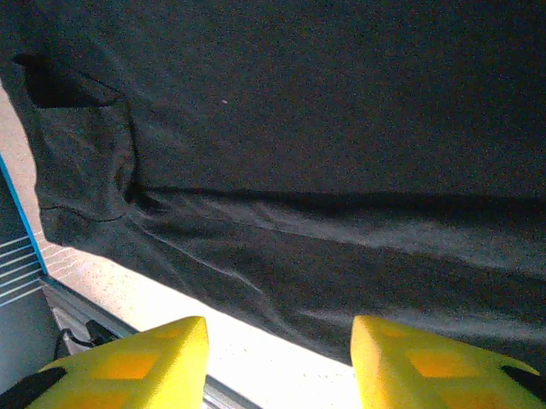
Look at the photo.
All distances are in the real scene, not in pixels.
**Question:** How far is it from point (486, 208) over to point (25, 325)? Roughly is fine.
**Answer:** 83 cm

**Question:** How far is it from point (164, 311) over to point (104, 37)? Roughly is fine.
**Answer:** 27 cm

**Question:** How far is it from point (144, 117) over to point (33, 118)? Roughly is fine.
**Answer:** 22 cm

**Question:** Relative to the camera, is point (25, 325) nearer than point (252, 51)? Answer yes or no.
**Answer:** No

**Question:** Tell me how much more distant point (164, 311) is than point (104, 37). Roughly is fine.
**Answer:** 11 cm

